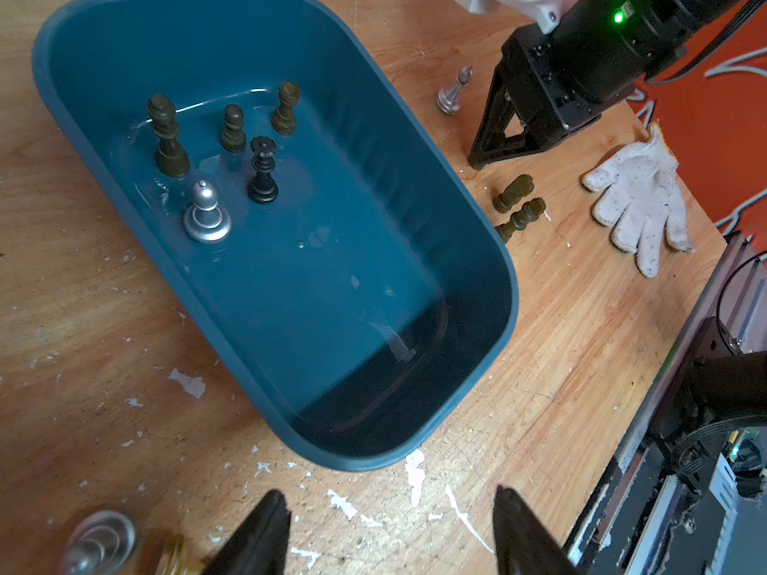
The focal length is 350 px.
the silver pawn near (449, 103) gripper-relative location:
5.9 centimetres to the right; 9.6 centimetres up; 31.5 centimetres forward
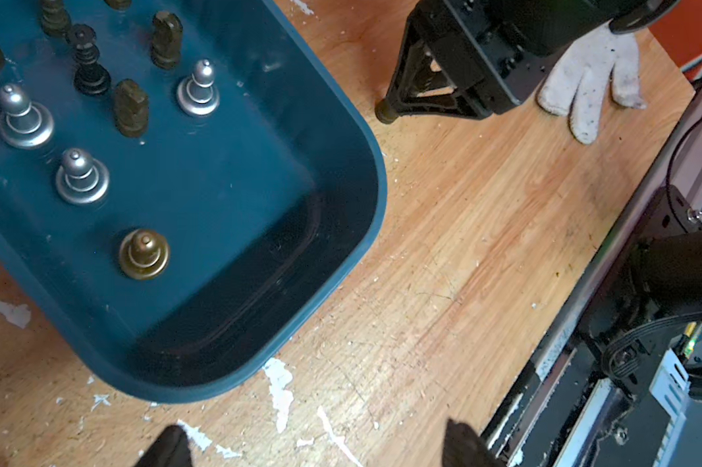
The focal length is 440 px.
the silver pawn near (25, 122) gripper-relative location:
14.2 centimetres to the left; 1.8 centimetres up; 14.9 centimetres forward
